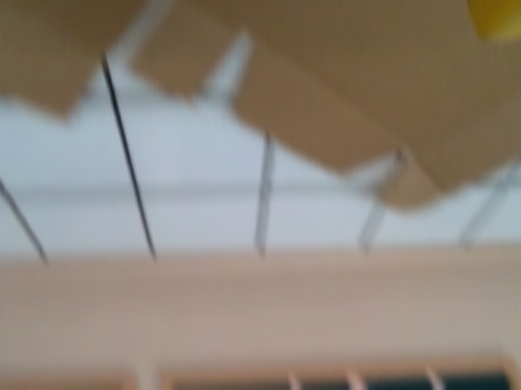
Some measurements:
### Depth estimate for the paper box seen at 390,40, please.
0.277 m

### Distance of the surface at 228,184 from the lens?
0.376 m

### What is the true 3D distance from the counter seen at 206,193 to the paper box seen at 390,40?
0.180 m

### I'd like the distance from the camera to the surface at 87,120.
0.309 m

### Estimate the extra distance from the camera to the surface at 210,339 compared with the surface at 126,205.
0.065 m

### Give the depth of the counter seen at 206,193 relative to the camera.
0.383 m

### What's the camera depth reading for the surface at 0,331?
0.444 m

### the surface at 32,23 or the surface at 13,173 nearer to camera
the surface at 32,23

